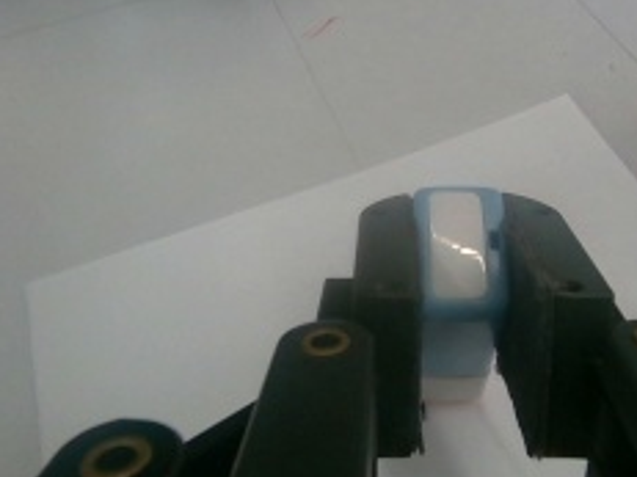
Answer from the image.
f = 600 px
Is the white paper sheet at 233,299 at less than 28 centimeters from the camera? yes
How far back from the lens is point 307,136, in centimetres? 16.9
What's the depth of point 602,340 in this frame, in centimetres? 7.0
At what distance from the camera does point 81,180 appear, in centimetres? 17.1
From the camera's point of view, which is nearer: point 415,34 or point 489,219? point 489,219
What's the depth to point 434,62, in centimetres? 17.8
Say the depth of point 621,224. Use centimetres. 14.1
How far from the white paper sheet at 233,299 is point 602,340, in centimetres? 9.3
